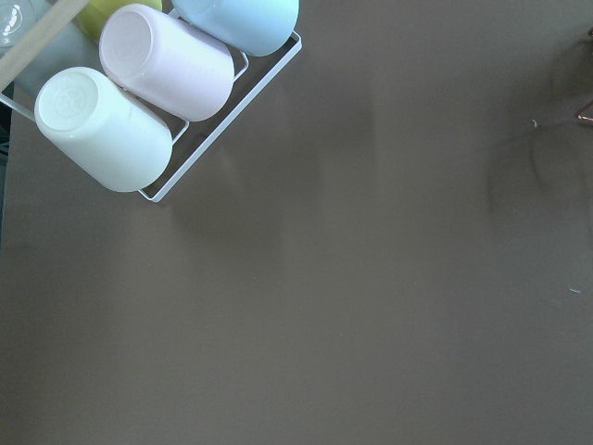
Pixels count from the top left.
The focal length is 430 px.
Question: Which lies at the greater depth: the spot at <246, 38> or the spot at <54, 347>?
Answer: The spot at <54, 347>

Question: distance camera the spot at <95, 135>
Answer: Around 11.6 inches

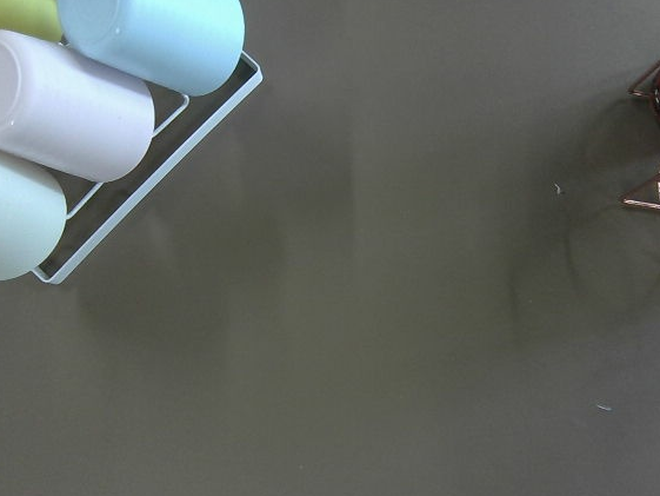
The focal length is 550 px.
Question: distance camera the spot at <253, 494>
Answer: Around 15.2 inches

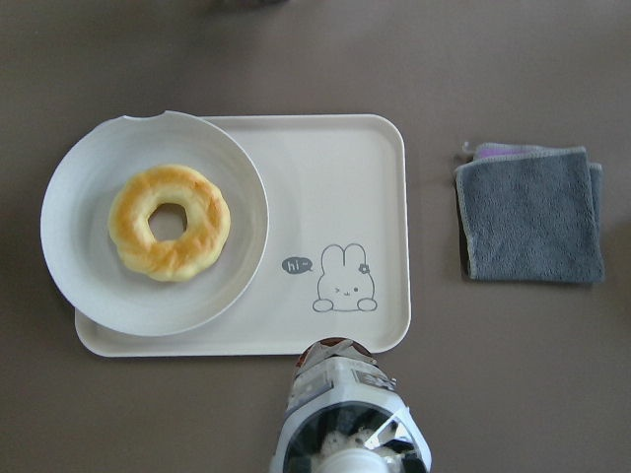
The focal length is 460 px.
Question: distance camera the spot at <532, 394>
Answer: Around 16.1 inches

